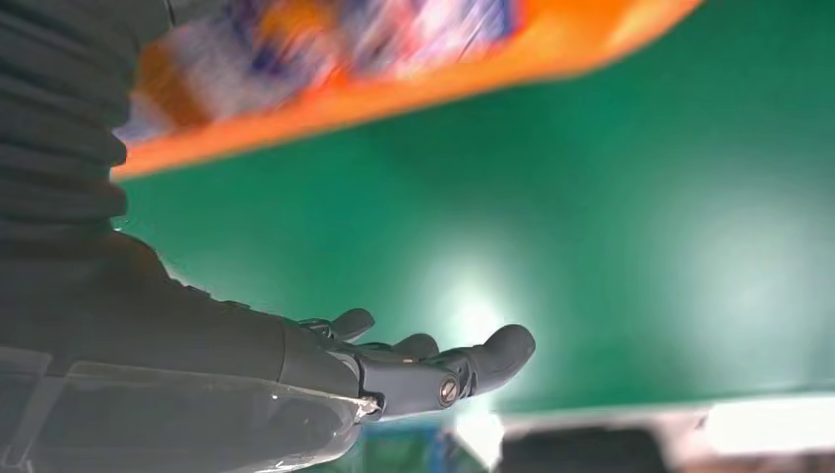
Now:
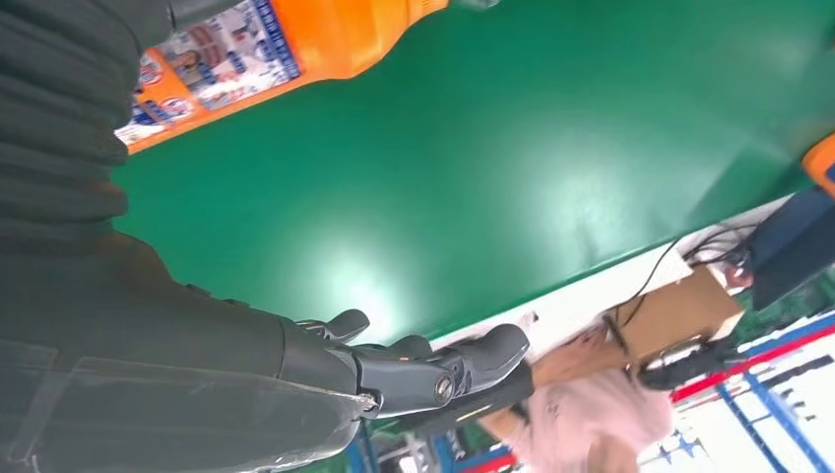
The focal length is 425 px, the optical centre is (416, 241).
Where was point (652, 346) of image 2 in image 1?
out of view
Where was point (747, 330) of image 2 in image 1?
out of view
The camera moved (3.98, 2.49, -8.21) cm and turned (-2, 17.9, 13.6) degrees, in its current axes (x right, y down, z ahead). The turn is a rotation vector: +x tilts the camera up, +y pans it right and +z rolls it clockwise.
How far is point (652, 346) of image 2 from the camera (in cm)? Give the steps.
Match in image 1: out of view, so can't triangulate
Depth by eye: about 83.1 cm
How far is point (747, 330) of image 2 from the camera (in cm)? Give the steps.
Match in image 1: out of view, so can't triangulate
Depth by eye: about 228.9 cm
